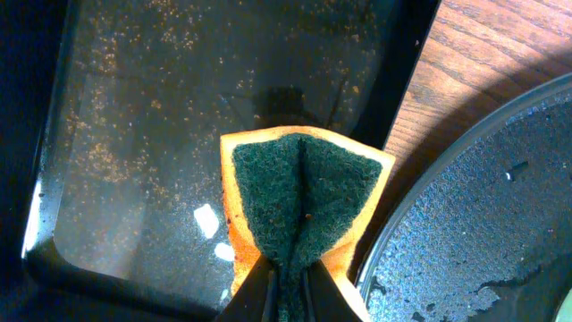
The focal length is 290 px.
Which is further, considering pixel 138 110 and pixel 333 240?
pixel 138 110

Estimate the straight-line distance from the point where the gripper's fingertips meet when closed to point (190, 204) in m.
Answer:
0.107

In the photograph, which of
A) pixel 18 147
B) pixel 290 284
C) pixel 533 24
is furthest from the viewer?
pixel 533 24

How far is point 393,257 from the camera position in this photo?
195 mm

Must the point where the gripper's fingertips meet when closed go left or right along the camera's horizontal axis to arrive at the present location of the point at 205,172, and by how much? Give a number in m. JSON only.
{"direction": "left", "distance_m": 0.051}

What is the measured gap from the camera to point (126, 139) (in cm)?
17.4

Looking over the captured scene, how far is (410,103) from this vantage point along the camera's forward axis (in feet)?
0.593

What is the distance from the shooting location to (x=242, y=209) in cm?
8.9

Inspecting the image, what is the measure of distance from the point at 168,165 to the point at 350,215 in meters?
0.130

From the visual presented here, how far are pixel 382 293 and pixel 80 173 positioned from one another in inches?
8.31

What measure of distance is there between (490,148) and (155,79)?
21.1 centimetres

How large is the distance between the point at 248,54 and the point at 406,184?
0.129m

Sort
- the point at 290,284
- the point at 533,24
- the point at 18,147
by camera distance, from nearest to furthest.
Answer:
the point at 290,284
the point at 18,147
the point at 533,24

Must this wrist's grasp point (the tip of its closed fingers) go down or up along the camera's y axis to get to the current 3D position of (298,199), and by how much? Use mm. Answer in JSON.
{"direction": "up", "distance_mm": 21}

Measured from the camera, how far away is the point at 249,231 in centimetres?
8.7

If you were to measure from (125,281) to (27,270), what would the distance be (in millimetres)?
58

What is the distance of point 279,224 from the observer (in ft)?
0.286

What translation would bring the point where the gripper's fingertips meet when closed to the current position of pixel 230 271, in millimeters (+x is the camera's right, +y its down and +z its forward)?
(-38, 40, 98)

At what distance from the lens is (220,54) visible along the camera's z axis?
0.549 ft

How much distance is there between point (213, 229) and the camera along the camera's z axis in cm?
18.7

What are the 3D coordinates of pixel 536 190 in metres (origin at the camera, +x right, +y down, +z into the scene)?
(0.165, 0.019, 0.191)

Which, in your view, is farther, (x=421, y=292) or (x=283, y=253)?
(x=421, y=292)

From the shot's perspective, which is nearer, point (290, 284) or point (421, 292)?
point (290, 284)

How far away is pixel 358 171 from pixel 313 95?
93 millimetres

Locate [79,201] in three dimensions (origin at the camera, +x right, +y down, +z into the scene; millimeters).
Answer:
(-131, 25, 179)

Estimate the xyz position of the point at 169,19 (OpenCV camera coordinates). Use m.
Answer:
(-0.067, -0.080, 0.162)

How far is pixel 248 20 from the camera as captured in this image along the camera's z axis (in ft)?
0.540
